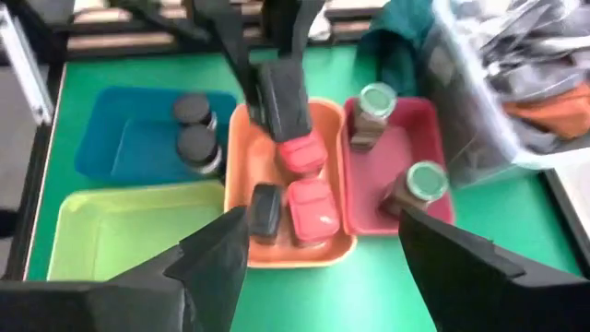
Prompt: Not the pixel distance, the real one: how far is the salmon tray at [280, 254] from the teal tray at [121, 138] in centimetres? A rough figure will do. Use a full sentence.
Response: The estimated distance from the teal tray at [121, 138] to the salmon tray at [280, 254] is 30 cm.

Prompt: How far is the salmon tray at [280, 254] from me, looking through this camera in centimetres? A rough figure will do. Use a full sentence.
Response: In camera coordinates, the salmon tray at [280, 254] has a depth of 35 cm.

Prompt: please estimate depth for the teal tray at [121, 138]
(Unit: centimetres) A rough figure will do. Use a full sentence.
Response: The estimated depth of the teal tray at [121, 138] from the camera is 44 cm.

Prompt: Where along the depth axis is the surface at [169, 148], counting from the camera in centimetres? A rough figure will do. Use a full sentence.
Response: The surface at [169, 148] appears at a camera distance of 44 cm.

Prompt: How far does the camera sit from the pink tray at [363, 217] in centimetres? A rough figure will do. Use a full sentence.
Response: The estimated depth of the pink tray at [363, 217] from the camera is 42 cm.

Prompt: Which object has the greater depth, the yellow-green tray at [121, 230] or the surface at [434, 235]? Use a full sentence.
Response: Between the yellow-green tray at [121, 230] and the surface at [434, 235], the more distant from the lens is the yellow-green tray at [121, 230].

